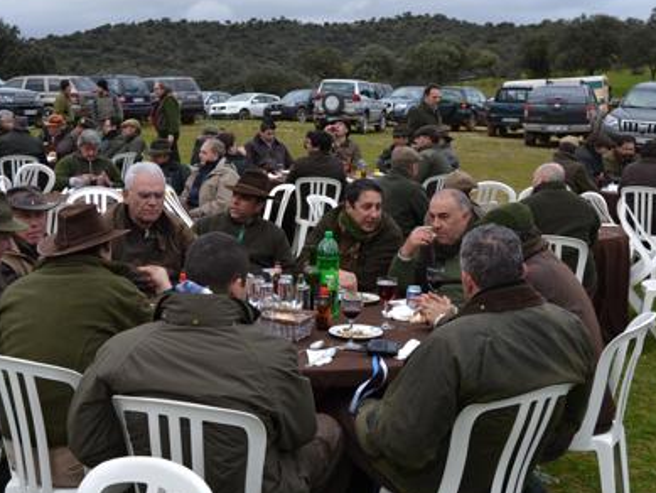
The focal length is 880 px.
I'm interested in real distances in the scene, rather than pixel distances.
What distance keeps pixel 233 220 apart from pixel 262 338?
8.48 ft

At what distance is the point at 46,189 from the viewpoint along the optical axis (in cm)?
916

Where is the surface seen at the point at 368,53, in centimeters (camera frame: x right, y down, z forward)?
(257, -1236, 5619)

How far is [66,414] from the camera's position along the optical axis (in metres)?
3.18

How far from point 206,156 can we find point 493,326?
5.84 metres

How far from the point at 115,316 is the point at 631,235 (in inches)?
210

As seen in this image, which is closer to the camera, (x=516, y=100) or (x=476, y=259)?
(x=476, y=259)

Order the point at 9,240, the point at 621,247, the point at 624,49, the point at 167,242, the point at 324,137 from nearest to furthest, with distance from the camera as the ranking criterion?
the point at 9,240, the point at 167,242, the point at 621,247, the point at 324,137, the point at 624,49

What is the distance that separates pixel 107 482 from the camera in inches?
89.4

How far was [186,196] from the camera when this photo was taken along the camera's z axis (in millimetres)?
8576

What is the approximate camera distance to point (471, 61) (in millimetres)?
55090

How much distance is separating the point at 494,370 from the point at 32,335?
165 centimetres

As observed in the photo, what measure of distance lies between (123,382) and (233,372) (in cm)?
34

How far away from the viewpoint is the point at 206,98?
33801 mm

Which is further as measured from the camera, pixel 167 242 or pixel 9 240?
pixel 167 242

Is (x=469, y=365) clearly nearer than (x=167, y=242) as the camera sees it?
Yes

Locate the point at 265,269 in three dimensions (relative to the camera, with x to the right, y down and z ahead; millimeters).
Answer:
(-366, 133, 5110)

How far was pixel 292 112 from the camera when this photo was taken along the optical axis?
1153 inches

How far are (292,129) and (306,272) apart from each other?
21.6m

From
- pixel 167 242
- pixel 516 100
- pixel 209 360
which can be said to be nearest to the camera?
pixel 209 360

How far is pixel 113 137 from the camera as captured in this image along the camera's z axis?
10820 millimetres

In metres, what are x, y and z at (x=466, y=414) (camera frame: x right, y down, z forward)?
(0.45, 0.55, 2.90)

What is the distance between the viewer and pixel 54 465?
3.18m
